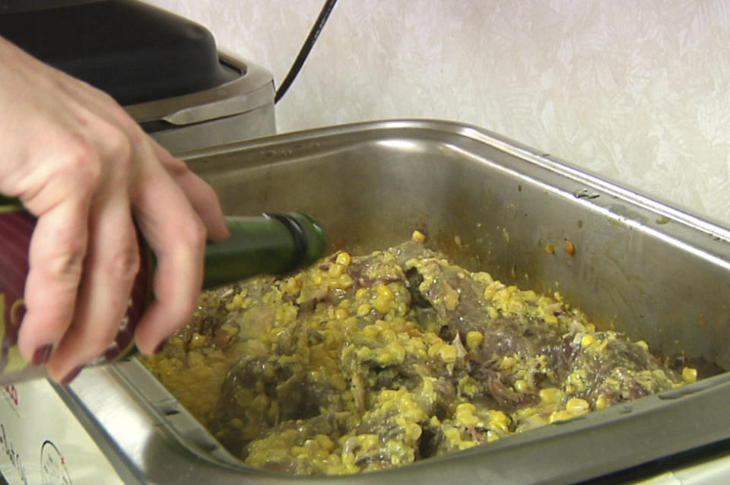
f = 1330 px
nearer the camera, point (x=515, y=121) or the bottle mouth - the bottle mouth
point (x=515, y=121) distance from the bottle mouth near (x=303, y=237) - 30 cm
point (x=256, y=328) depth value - 82 cm
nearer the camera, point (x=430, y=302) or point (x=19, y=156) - point (x=19, y=156)
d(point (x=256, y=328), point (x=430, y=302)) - 11 cm
